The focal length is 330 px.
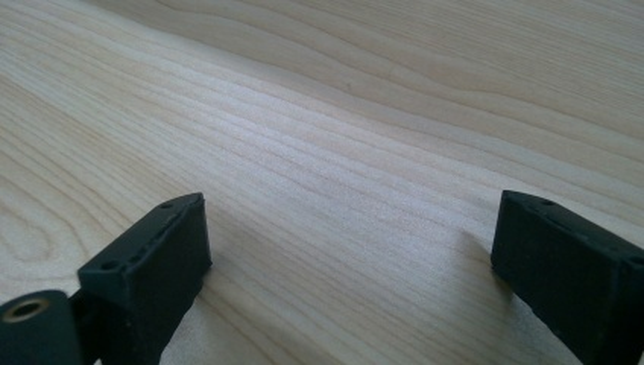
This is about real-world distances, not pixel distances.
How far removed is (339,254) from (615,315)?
0.064 meters

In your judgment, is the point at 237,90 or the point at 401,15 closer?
the point at 237,90

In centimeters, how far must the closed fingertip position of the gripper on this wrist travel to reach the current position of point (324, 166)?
1.5

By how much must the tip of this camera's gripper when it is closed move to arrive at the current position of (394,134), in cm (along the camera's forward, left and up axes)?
(1.1, -1.8, 2.4)

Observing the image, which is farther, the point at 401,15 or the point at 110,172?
the point at 401,15

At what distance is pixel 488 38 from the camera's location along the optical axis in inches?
5.81

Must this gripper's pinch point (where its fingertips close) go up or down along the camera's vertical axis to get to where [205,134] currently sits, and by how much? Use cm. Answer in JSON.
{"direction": "up", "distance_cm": 2.4}

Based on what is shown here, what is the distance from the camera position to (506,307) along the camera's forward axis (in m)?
0.095

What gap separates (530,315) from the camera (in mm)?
94

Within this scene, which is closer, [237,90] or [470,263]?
[470,263]

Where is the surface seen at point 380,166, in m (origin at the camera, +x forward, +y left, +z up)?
(0.117, -0.021, 0.006)

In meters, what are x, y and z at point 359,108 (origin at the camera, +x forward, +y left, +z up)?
(0.129, -0.015, 0.029)

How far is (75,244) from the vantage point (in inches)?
4.08

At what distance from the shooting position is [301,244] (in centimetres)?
10.4

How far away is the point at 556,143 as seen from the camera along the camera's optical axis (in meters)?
0.122

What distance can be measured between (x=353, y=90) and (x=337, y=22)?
1.66 inches

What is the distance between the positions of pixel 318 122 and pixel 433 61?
5.9 centimetres

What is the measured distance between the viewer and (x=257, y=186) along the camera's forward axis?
0.372 ft

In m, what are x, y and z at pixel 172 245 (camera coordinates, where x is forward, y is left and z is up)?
(0.069, 0.031, -0.013)

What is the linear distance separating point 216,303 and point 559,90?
0.497ft

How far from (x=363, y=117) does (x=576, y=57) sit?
10.0cm

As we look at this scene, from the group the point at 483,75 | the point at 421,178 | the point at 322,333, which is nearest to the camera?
the point at 322,333

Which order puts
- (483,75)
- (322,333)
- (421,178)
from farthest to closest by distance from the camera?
(483,75) > (421,178) > (322,333)

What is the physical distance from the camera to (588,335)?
6.0 cm

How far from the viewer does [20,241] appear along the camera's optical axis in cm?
10.4

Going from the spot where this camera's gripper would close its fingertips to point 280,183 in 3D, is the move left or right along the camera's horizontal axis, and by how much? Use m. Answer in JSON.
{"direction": "left", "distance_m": 0.023}

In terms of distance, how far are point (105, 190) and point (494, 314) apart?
130 mm
